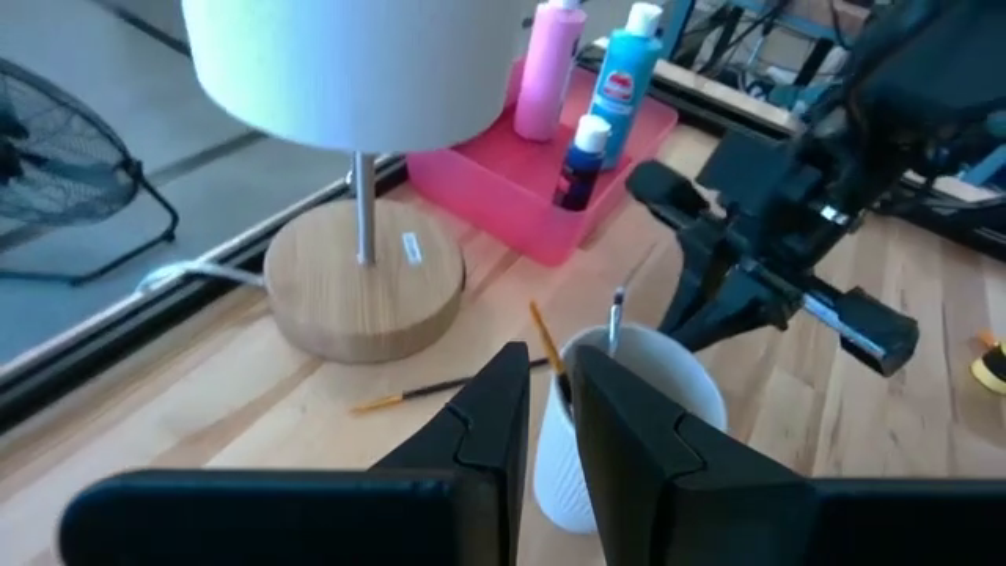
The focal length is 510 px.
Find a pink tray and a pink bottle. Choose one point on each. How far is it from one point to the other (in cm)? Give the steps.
Pink tray: pixel (488, 178), depth ≈ 42.0 cm
Pink bottle: pixel (536, 101), depth ≈ 55.6 cm
Gap across the image ≈ 12.4 cm
Depth gap = 55.6 - 42.0 = 13.6 cm
Distance = √(gap across the image² + depth gap²) = √(12.4² + 13.6²) = 18.4 cm
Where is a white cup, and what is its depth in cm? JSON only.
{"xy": [651, 354], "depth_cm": 26.6}
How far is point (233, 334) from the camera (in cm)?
34.5
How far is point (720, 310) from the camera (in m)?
0.292
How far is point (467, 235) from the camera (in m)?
0.456
